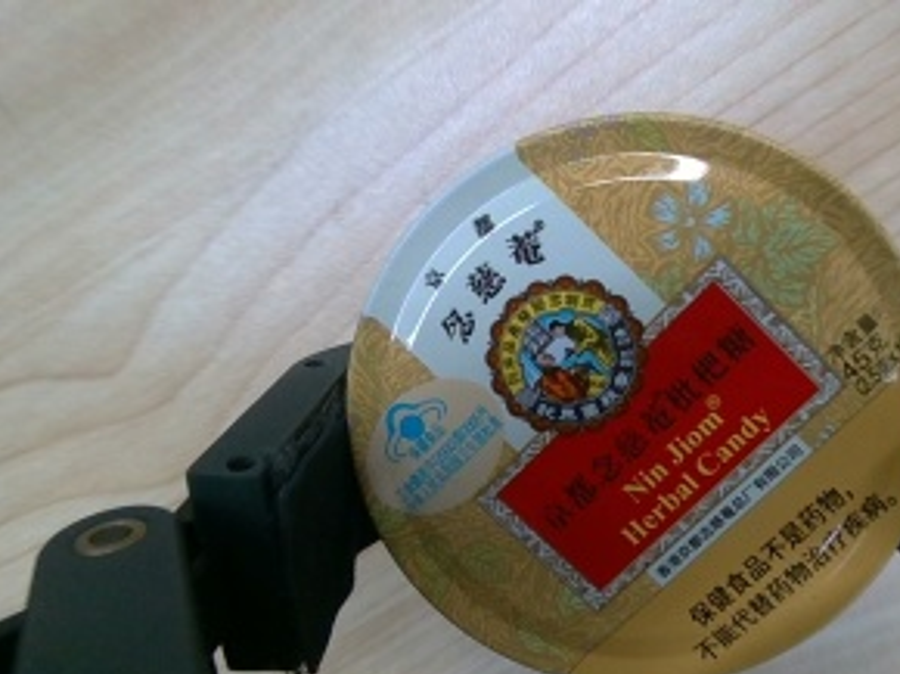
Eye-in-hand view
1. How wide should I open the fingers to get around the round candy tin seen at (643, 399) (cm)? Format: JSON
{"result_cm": 6.3}
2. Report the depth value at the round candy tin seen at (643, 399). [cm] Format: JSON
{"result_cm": 7.3}
